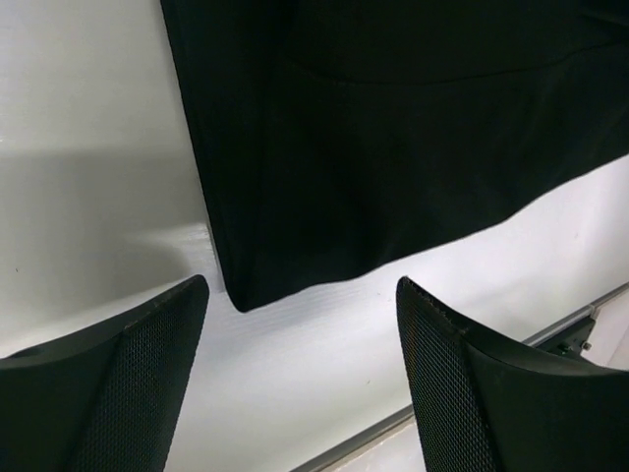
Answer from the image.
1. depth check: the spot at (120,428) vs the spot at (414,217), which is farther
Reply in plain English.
That would be the spot at (414,217).
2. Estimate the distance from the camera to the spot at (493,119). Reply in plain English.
Estimated at 215mm.
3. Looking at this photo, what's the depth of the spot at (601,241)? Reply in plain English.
Depth: 408mm.
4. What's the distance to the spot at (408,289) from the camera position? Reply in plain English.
Roughly 130mm from the viewpoint.
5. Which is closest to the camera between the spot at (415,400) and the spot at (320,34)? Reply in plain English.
The spot at (415,400), it seems.
